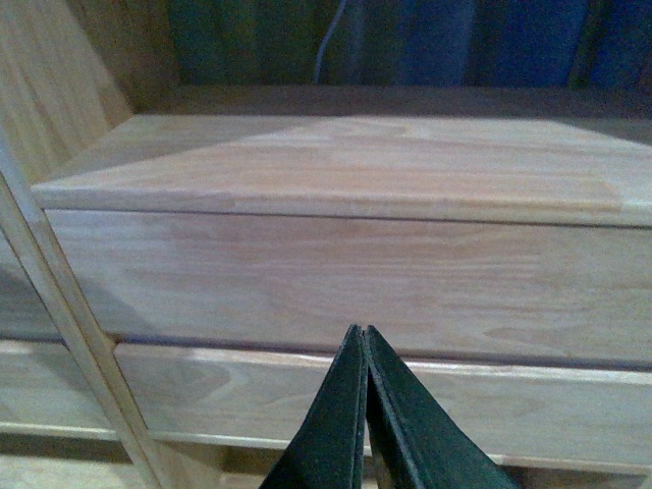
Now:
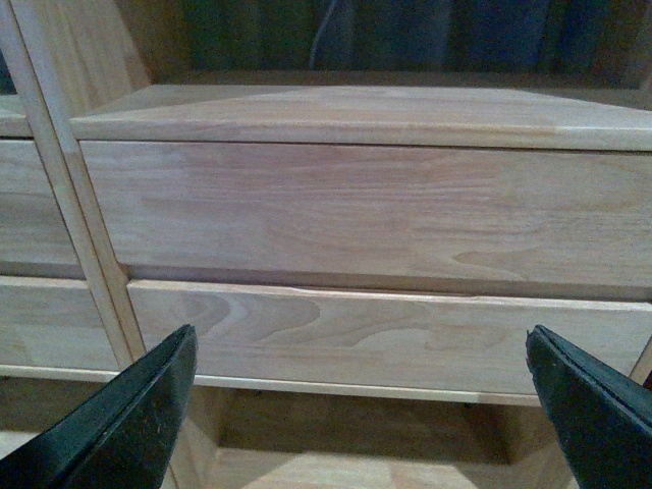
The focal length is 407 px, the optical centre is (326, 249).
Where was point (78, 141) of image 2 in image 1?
[44, 209]
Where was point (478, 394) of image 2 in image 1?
[503, 457]
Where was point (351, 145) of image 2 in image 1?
[371, 219]
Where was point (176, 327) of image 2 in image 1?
[171, 391]
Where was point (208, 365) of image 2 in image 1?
[208, 425]
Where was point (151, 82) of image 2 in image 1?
[132, 112]
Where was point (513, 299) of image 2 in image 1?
[550, 370]
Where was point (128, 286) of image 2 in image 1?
[116, 353]
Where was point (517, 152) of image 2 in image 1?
[571, 228]
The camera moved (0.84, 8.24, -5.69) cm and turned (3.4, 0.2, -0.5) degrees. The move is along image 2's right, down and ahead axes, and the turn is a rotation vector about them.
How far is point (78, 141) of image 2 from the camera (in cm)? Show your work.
In image 1: (44, 209)
Lens distortion: small
With the camera's turn undone = (44, 209) rotated by (-3.4, -0.2, 0.5) degrees = (43, 231)
Disparity in y = 231 - 141 = 90 px
Pixels from centre = 231 - 249 = -18 px
Depth = (focal length * move down - pixels from centre * move ahead) / disparity = (407 * 8.24 - (-18) * (-5.69)) / 90 = (3353.68 - 102.42) / 90 = 3251.26 / 90 = 36.1 cm
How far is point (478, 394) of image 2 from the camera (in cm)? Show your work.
In image 1: (503, 457)
Lens distortion: small
With the camera's turn undone = (503, 457) rotated by (-3.4, -0.2, 0.5) degrees = (505, 490)
Disparity in y = 490 - 394 = 96 px
Pixels from centre = 490 - 249 = 241 px
Depth = (focal length * move down - pixels from centre * move ahead) / disparity = (407 * 8.24 - 241 * (-5.69)) / 96 = (3353.68 - (-1371.29)) / 96 = 4724.97 / 96 = 49.2 cm
